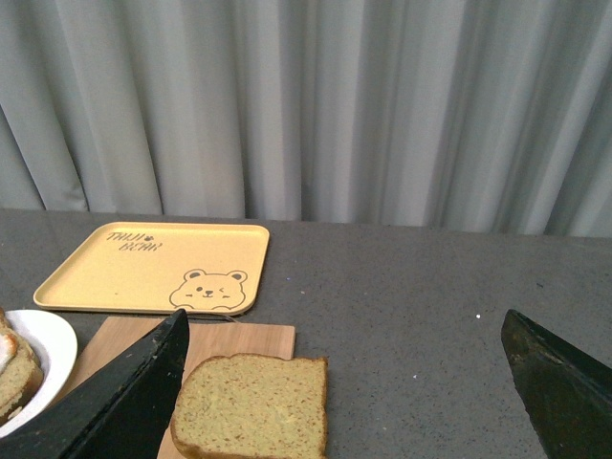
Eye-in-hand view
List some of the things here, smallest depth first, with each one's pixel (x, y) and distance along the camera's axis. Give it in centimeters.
bread slice: [239, 405], 36.1 cm
bread slice: [22, 376], 38.4 cm
white plate: [52, 338], 43.7 cm
wooden cutting board: [116, 334], 45.8 cm
yellow tray: [121, 266], 59.7 cm
gray curtain: [469, 116], 65.2 cm

